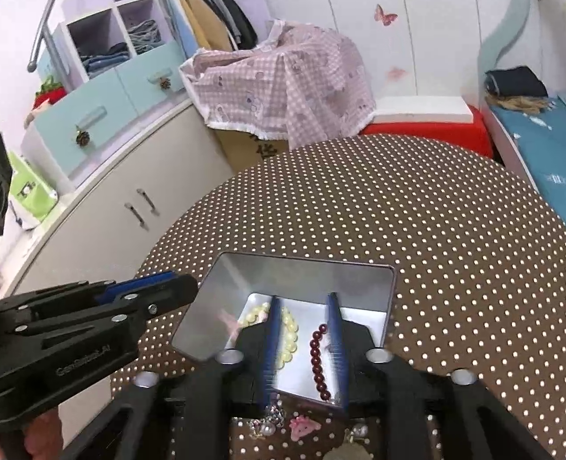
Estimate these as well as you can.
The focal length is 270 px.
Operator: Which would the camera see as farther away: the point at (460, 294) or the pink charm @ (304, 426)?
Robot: The farther one is the point at (460, 294).
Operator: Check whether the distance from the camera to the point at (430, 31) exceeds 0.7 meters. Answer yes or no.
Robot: yes
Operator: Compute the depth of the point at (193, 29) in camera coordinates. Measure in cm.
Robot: Around 95.2 centimeters.
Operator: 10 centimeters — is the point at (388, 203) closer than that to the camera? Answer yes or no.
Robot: no
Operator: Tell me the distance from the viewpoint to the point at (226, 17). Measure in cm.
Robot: The depth is 110.9 centimeters.
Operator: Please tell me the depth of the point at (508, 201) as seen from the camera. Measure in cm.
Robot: 24.0 centimeters, roughly.
